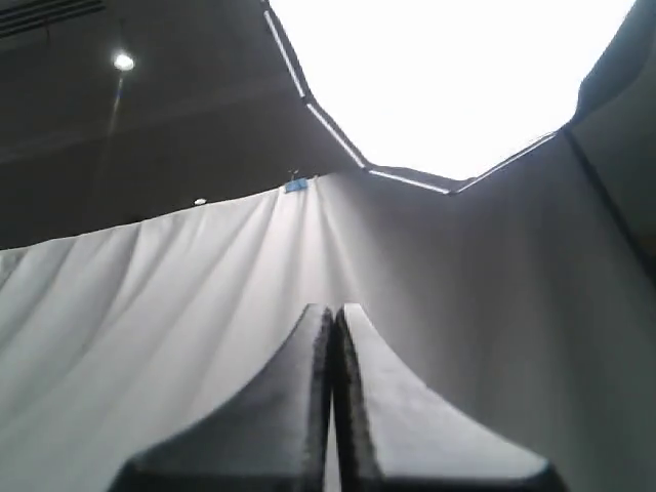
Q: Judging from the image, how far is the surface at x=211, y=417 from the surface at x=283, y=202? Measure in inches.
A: 27.1
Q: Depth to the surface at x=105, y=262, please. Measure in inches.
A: 30.6
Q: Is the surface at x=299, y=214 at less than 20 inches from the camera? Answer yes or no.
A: no
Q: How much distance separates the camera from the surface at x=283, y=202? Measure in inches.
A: 29.6
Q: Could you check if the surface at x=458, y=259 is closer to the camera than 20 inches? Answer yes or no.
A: no
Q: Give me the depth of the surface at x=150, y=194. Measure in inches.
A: 93.4
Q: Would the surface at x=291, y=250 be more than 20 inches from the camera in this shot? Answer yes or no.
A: yes
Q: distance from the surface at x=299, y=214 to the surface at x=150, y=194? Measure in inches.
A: 72.0
